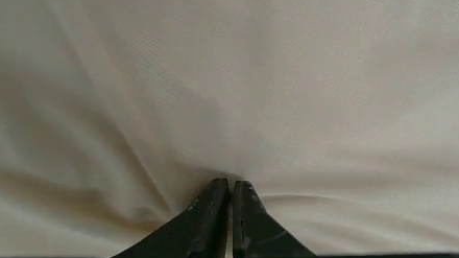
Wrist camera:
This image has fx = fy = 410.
[request] whats the distance to the cloth @ x=361, y=52 from the gripper fingers
(in cm)
[reply] ~6.6 centimetres.
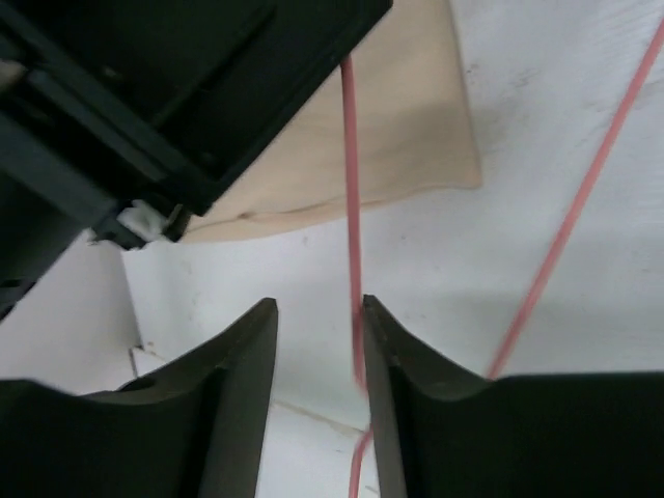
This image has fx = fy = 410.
[request] whats the distance to the cloth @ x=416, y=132 from the gripper fingers
(in cm)
[reply] ~16.8 centimetres.
